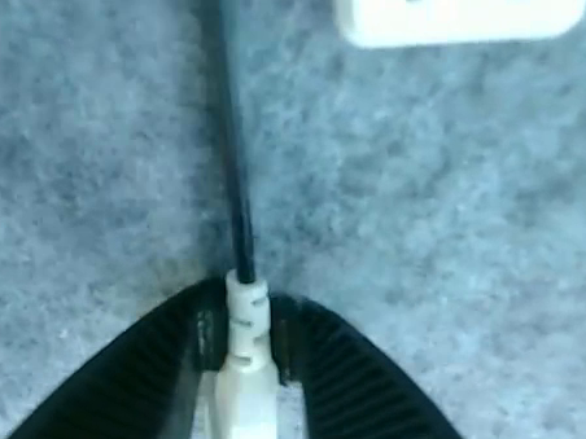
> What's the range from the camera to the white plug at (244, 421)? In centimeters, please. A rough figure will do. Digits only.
12
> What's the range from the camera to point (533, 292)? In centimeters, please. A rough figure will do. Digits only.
13
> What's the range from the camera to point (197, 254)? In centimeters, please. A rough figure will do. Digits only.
13
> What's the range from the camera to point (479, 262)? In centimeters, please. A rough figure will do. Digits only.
12
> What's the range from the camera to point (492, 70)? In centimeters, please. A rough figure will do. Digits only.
10
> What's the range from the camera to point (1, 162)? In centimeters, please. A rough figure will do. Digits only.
12
